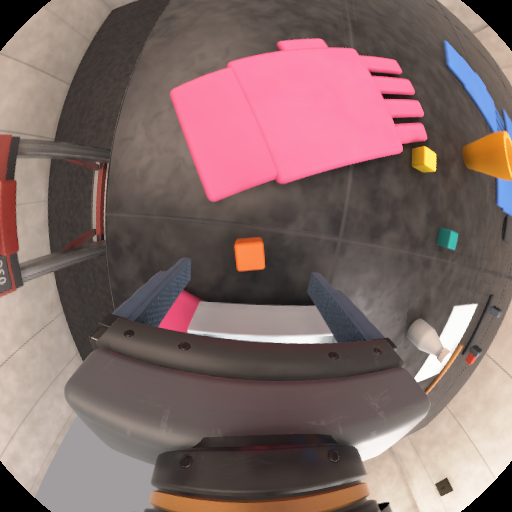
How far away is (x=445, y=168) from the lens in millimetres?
256

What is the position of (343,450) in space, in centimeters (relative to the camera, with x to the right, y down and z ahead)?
(2.1, 4.6, 2.7)

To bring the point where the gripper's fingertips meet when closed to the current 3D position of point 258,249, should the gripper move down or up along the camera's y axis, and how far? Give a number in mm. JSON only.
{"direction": "up", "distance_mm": 30}

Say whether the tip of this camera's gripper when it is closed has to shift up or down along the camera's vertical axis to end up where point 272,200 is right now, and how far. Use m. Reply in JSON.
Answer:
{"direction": "up", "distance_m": 0.100}

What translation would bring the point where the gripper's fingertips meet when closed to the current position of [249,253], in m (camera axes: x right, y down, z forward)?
(-0.003, -0.025, 0.046)

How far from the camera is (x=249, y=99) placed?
211 mm

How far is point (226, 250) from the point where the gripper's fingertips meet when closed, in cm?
9.6

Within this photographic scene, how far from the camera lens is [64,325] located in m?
1.26

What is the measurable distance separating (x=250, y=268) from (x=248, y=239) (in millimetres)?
41

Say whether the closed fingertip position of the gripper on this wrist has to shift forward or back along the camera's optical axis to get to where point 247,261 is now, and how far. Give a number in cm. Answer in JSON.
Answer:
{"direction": "forward", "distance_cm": 4.9}

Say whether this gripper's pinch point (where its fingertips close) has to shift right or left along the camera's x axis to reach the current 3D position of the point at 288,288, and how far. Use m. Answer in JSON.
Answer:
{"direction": "right", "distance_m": 0.057}

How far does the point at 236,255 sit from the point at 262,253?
0.110 ft

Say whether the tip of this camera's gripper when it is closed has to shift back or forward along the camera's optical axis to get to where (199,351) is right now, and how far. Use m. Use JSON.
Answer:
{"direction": "back", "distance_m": 0.143}

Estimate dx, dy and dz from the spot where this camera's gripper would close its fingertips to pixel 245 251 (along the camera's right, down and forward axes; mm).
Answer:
(-8, -27, 45)

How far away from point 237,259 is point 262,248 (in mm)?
35

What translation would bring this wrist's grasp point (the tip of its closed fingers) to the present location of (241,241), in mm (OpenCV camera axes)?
(-14, -41, 55)

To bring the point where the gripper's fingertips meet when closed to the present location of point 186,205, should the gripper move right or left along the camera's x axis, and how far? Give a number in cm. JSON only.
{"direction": "left", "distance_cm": 9.6}

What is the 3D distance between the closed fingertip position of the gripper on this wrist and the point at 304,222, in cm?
12.9

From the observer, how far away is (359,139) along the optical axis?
0.23 meters

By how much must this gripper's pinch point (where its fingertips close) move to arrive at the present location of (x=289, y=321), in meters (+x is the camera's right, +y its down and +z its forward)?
(0.050, 0.066, 0.044)
